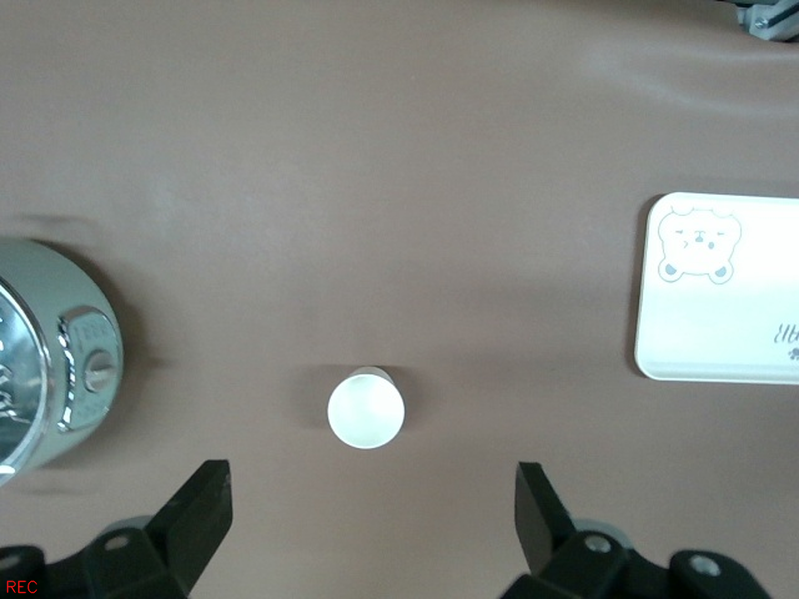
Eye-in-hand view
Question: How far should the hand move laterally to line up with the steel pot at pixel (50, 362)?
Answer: Left by 30.2 cm.

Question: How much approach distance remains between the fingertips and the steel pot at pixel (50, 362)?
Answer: 25.9 cm.

